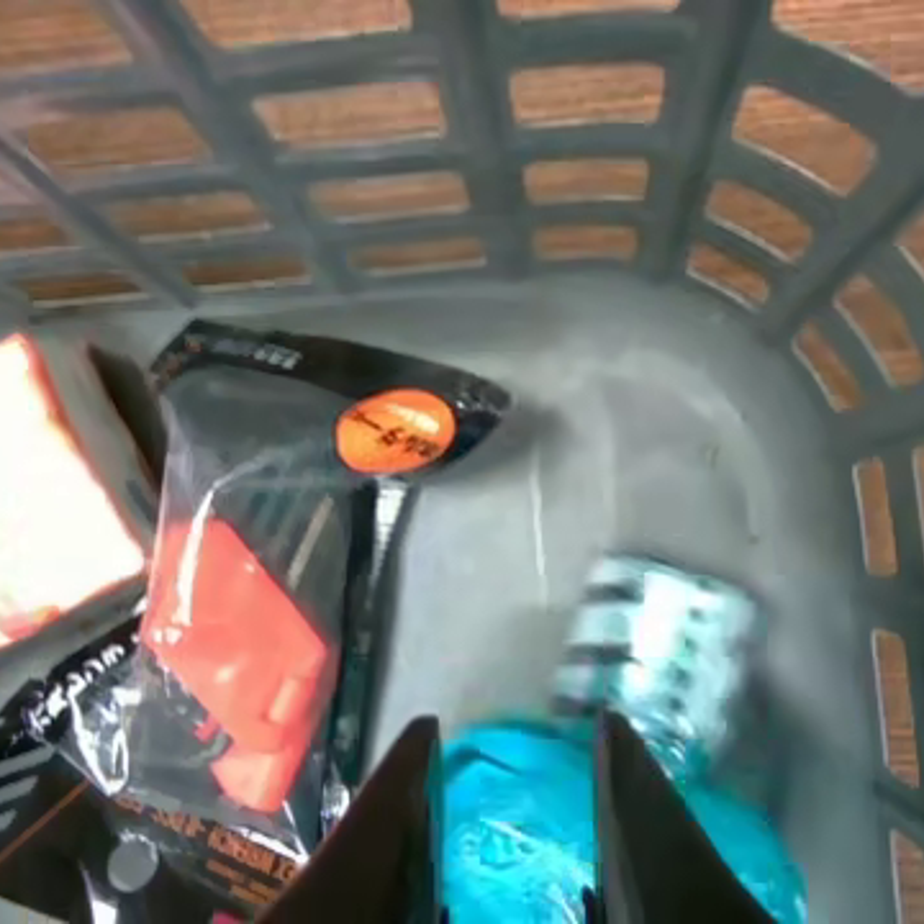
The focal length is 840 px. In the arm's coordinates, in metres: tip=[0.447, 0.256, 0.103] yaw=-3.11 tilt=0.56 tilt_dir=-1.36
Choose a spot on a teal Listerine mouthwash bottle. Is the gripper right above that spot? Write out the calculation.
Teal Listerine mouthwash bottle: at (666, 619)
Spot straight below the gripper: (559, 662)
Offset right in the picture ≈ 0.021 m
Offset up in the picture ≈ 0.010 m
Picture right, in the arm's axes = (cos(yaw), sin(yaw)) = (cos(-3.11), sin(-3.11)) = (-1.000, -0.032)
Picture up, in the arm's axes = (-sin(yaw), cos(yaw)) = (0.032, -1.000)
Move = offset right × picture right + offset up × picture up = 0.021 × (-1.000, -0.032) + 0.010 × (0.032, -1.000) = (-0.021, -0.011) m
Goal = tip + move = (0.447, 0.256) + (-0.021, -0.011) = (0.426, 0.245) m
Distance to move = √((-0.021)² + (-0.011)²) = 0.024 m
Lined up (within 0.02 m)? 0.024 ≥ 0.02, so no
